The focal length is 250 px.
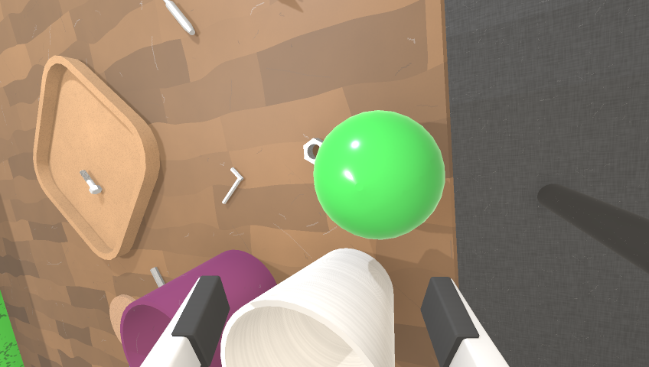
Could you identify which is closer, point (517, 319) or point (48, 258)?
point (48, 258)

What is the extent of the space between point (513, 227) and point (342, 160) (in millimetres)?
1109

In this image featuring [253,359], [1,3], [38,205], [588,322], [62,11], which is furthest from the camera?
[588,322]

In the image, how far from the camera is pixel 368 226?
0.11 metres

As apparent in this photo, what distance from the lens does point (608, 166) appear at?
81.7 centimetres

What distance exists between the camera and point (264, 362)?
14.7cm

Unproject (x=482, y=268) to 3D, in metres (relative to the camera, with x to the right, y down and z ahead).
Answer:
(0.634, 0.342, 1.016)

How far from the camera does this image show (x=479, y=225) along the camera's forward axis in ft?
3.26

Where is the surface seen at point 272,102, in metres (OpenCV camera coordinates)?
(-0.039, -0.061, 0.190)

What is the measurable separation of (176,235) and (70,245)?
22.8 centimetres

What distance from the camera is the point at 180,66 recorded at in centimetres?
22.0

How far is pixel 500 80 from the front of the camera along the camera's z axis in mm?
890

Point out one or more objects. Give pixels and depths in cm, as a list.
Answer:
- hex key (234, 185): 21.4 cm
- plug (180, 17): 20.2 cm
- mug (167, 298): 16.2 cm
- ball (379, 174): 10.2 cm
- tray (95, 151): 28.7 cm
- cup (327, 297): 11.3 cm

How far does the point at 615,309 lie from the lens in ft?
2.86

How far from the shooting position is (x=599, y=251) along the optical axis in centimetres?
86.3

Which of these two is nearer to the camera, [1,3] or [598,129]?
[1,3]

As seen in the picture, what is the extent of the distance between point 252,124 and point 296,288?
0.13 m

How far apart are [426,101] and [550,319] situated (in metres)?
1.26
